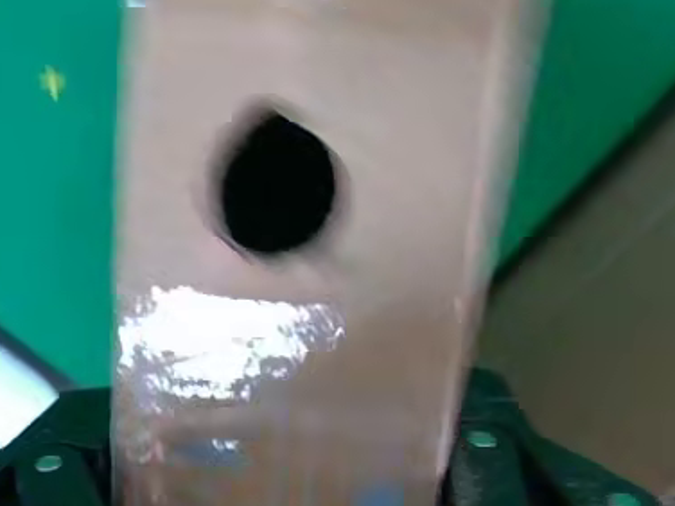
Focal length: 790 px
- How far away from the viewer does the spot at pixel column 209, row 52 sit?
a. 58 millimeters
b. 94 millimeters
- b
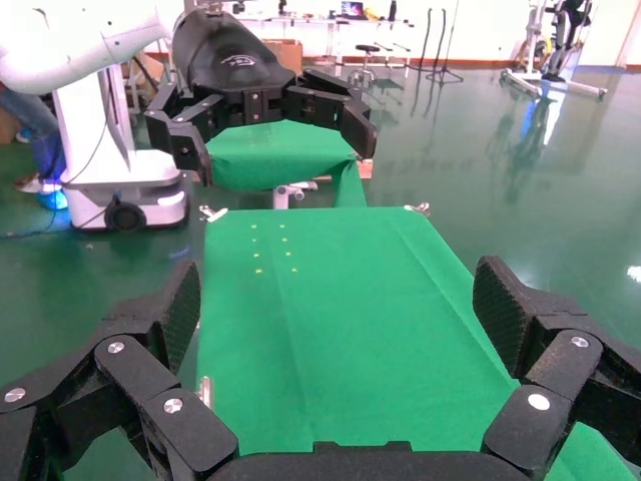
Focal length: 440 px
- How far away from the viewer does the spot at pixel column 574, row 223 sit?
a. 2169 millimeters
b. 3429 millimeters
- a
